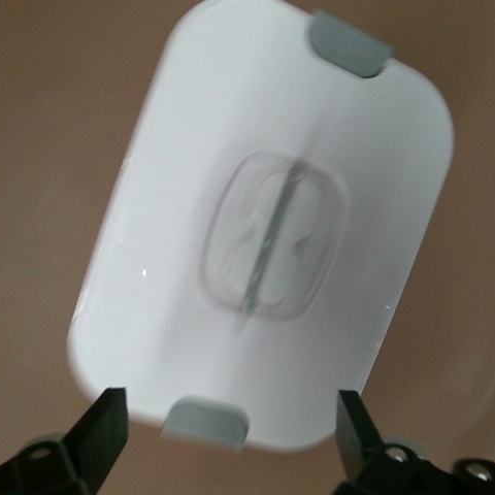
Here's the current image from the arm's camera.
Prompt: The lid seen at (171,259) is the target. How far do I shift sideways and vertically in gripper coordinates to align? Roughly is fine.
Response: The alignment correction needed for the lid seen at (171,259) in gripper coordinates is 5 centimetres to the left and 5 centimetres up.

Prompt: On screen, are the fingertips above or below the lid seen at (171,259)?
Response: The fingertips appear below the lid seen at (171,259) in the shot.

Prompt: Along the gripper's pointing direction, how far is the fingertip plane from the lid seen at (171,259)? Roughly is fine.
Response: Only counting the approach direction, the lid seen at (171,259) is forward of the fingertip plane by 13 centimetres.

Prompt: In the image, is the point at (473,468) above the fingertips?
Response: No.

